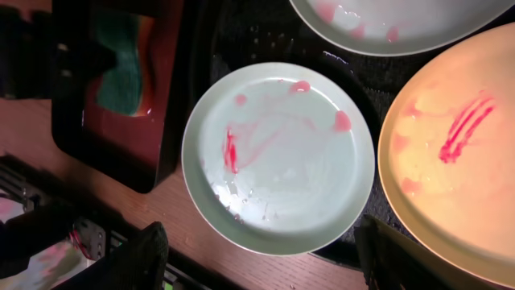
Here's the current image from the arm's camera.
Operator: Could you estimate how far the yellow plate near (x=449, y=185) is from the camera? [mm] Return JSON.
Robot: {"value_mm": 219}
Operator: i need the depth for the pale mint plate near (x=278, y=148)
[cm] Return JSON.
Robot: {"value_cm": 26.6}
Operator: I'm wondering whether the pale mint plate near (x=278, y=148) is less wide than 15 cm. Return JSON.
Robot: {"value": false}
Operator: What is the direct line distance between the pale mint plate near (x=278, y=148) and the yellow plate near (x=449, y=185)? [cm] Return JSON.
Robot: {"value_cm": 15.2}
